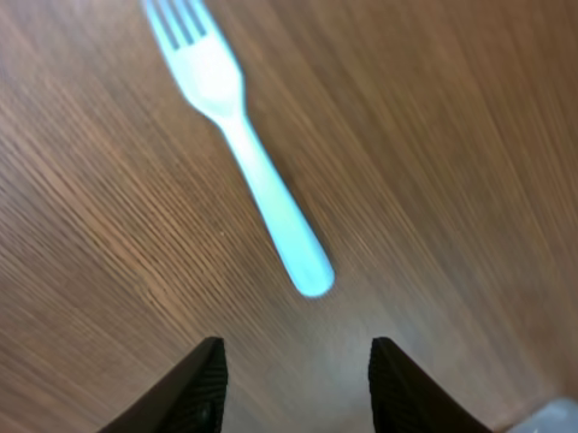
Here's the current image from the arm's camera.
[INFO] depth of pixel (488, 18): 19.2 centimetres
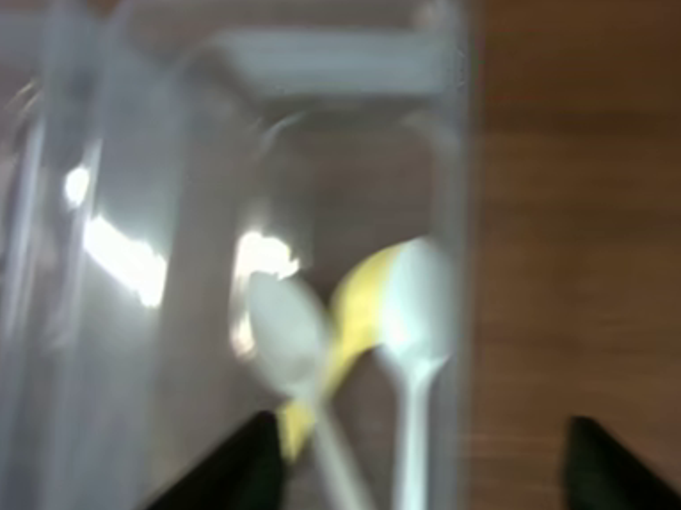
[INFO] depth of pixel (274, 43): 24.5 centimetres
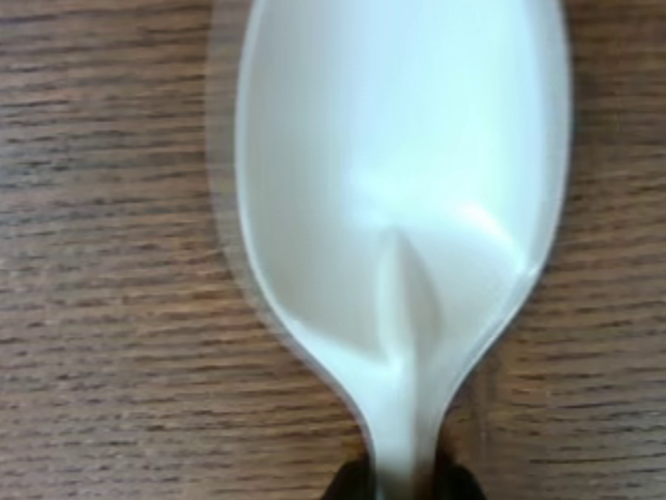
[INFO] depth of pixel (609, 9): 8.1 centimetres
